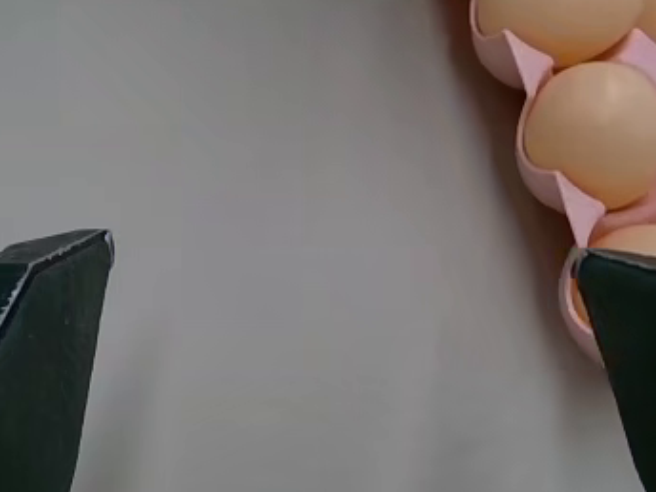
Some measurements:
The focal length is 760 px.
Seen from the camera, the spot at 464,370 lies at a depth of 20 centimeters.
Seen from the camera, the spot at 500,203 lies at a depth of 23 centimeters.
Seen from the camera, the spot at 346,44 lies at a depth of 24 centimeters.
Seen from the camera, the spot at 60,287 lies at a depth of 8 centimeters.
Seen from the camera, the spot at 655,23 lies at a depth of 24 centimeters.
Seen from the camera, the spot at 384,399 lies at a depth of 19 centimeters.
